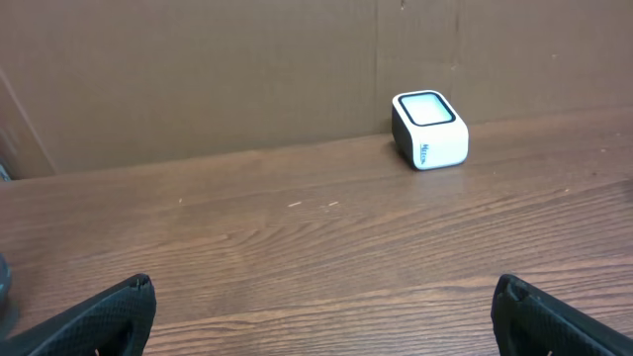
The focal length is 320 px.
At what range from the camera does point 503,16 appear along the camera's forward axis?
1.823 ft

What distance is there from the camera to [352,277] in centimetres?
32.4

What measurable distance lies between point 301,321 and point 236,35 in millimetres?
472

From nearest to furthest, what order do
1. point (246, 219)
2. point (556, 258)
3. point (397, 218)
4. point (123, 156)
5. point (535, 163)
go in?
point (556, 258)
point (397, 218)
point (246, 219)
point (535, 163)
point (123, 156)

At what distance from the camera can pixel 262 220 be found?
1.387ft

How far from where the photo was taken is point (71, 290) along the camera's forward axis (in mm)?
342

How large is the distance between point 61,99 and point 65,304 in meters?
0.438

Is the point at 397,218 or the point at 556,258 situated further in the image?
the point at 397,218

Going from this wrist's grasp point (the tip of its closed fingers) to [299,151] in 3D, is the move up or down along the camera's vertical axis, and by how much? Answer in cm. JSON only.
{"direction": "up", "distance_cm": 8.4}

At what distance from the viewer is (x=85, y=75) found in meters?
0.570

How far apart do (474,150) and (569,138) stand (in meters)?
0.171

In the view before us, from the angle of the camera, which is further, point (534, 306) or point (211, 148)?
point (211, 148)

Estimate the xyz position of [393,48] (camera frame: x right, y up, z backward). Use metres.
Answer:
(0.134, 0.232, -0.570)

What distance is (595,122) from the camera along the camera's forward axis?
0.596m

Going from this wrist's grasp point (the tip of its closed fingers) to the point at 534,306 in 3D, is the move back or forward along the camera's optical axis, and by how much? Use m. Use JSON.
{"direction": "back", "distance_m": 0.027}

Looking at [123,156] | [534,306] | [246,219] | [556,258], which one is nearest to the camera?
[534,306]

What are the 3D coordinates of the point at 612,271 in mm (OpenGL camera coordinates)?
(278, -87, -299)

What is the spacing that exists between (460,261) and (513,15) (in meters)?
0.478

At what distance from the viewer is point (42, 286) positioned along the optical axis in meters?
0.352

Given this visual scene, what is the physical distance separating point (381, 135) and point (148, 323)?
1.903ft

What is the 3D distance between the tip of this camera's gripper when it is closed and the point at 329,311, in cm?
21.4

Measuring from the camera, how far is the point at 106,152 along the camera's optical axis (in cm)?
64.3

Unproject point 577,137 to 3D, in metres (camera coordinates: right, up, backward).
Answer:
(0.446, 0.071, -0.547)

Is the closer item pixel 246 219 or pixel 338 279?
pixel 338 279

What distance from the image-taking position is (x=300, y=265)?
344mm

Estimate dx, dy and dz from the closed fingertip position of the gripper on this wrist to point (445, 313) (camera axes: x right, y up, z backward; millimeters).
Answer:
(112, -84, -182)

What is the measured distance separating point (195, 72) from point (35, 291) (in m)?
0.397
